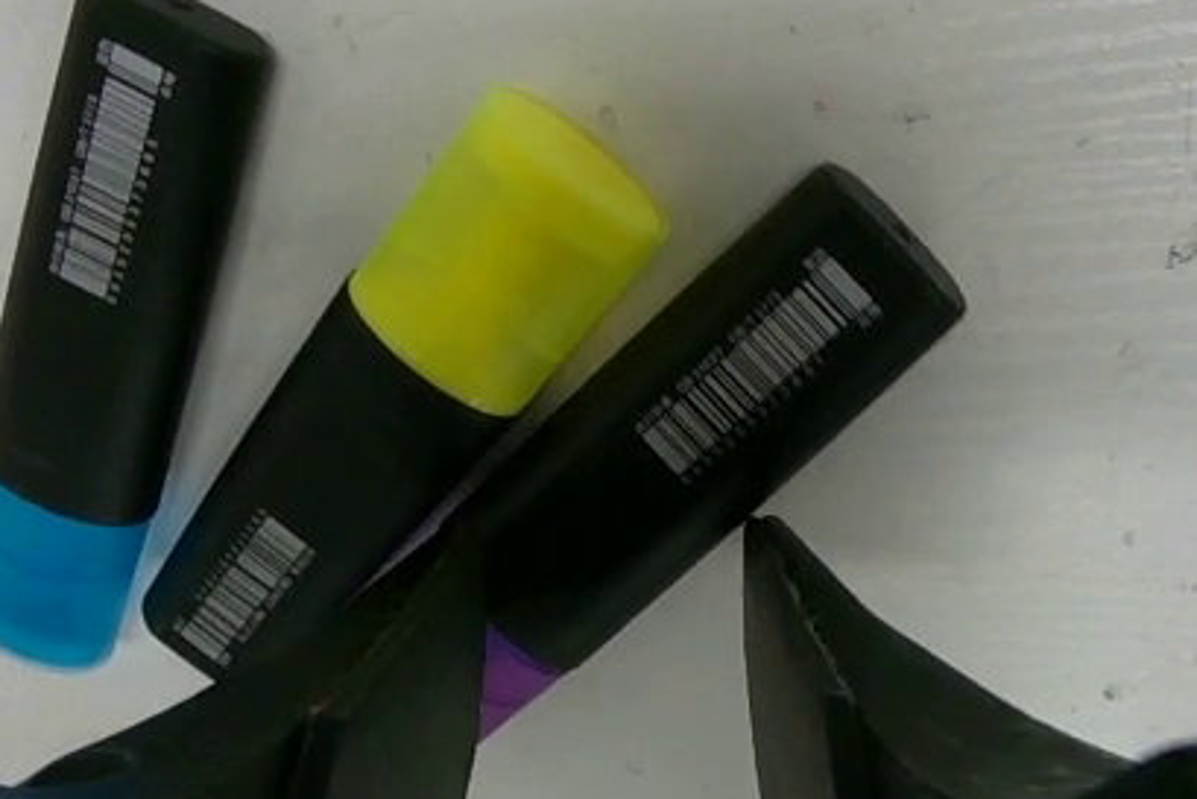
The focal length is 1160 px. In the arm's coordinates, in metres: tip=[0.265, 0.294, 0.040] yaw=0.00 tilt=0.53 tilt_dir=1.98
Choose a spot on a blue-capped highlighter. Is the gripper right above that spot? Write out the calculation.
Blue-capped highlighter: at (159, 92)
Where the gripper would land: (615, 544)
Gap right in the picture: about -0.052 m
Gap up in the picture: about 0.056 m
Picture right, in the arm's axes = (cos(yaw), sin(yaw)) = (cos(0.00), sin(0.00)) = (1.000, 0.000)
Picture up, in the arm's axes = (-sin(yaw), cos(yaw)) = (0.000, 1.000)
Move = gap right * picture right + gap up * picture up = -0.052 * (1.000, 0.000) + 0.056 * (0.000, 1.000) = (-0.052, 0.056) m
Target = tip + move = (0.265, 0.294) + (-0.052, 0.056) = (0.213, 0.350) m
Distance to move = sqrt((-0.052)^2 + 0.056^2) = 0.076 m
Lined up (within 0.02 m)? 0.076 >= 0.02, so no
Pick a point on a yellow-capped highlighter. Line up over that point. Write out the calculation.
Yellow-capped highlighter: at (528, 226)
Where the gripper would land: (615, 544)
Gap right in the picture: about -0.007 m
Gap up in the picture: about 0.042 m
Picture right, in the arm's axes = (cos(yaw), sin(yaw)) = (cos(0.00), sin(0.00)) = (1.000, 0.000)
Picture up, in the arm's axes = (-sin(yaw), cos(yaw)) = (0.000, 1.000)
Move = gap right * picture right + gap up * picture up = -0.007 * (1.000, 0.000) + 0.042 * (0.000, 1.000) = (-0.007, 0.042) m
Target = tip + move = (0.265, 0.294) + (-0.007, 0.042) = (0.258, 0.336) m
Distance to move = sqrt((-0.007)^2 + 0.042^2) = 0.043 m
Lined up before moving (within 0.02 m)? 0.043 >= 0.02, so no
